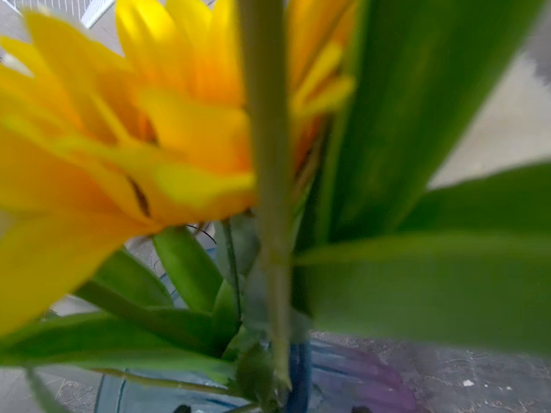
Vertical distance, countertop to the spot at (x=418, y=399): 0.0 centimeters
